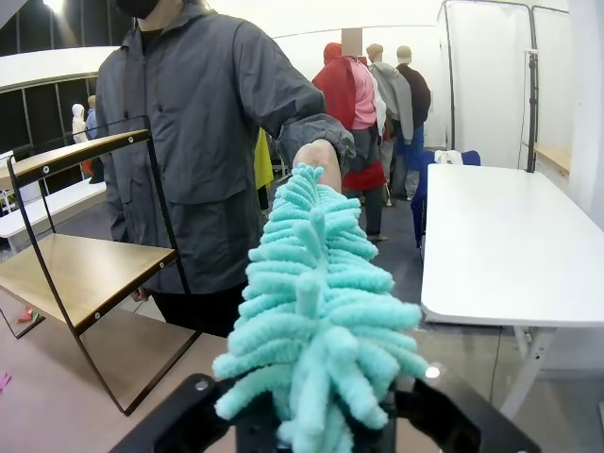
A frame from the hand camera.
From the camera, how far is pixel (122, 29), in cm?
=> Approximately 529.5 cm
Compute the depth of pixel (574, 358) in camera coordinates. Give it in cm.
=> Approximately 112.6 cm
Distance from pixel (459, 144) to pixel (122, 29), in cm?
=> Approximately 652.8 cm
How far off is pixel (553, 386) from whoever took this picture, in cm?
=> Approximately 116.4 cm
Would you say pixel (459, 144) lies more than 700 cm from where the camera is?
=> No
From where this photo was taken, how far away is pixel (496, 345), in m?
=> Approximately 1.459 m
